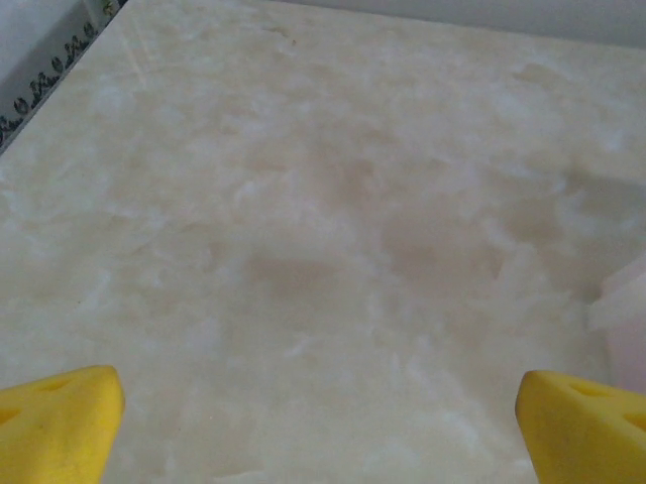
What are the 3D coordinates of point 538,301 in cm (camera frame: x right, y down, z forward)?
(12.2, 3.1, 21.6)

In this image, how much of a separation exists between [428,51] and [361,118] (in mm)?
99

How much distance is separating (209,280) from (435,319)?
12.5cm

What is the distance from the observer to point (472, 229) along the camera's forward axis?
0.785 feet

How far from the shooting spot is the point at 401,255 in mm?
230

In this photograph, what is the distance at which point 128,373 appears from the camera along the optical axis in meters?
0.196

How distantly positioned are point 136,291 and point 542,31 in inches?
15.84

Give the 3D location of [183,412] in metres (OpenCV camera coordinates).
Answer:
(-0.063, 0.079, 0.187)

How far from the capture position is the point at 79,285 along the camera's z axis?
8.64 inches

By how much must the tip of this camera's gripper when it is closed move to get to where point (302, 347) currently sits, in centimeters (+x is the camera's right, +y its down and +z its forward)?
(-0.8, 1.8, 10.9)

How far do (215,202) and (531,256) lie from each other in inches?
7.58

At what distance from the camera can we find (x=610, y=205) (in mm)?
249

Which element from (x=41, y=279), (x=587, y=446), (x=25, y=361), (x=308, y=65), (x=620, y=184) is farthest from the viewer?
(x=308, y=65)

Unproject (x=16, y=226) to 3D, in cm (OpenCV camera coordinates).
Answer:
(-18.3, -1.2, 23.9)

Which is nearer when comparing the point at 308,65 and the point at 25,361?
the point at 25,361

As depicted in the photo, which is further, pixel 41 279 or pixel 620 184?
pixel 620 184

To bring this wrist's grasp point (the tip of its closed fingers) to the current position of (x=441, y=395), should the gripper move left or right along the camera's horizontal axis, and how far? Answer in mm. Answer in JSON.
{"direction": "right", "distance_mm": 60}

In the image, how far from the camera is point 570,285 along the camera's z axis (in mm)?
221

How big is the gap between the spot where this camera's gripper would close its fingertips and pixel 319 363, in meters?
0.108

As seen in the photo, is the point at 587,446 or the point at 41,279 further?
the point at 41,279

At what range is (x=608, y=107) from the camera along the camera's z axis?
0.964 ft

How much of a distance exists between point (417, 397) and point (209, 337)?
0.108 metres

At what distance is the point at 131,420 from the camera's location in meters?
0.185

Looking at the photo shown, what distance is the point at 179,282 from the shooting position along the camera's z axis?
8.69 inches

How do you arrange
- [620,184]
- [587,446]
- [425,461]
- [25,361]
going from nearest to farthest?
[587,446]
[425,461]
[25,361]
[620,184]

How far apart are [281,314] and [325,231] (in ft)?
0.188

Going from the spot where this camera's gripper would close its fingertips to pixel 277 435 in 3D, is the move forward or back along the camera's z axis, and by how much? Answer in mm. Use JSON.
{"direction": "forward", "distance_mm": 89}
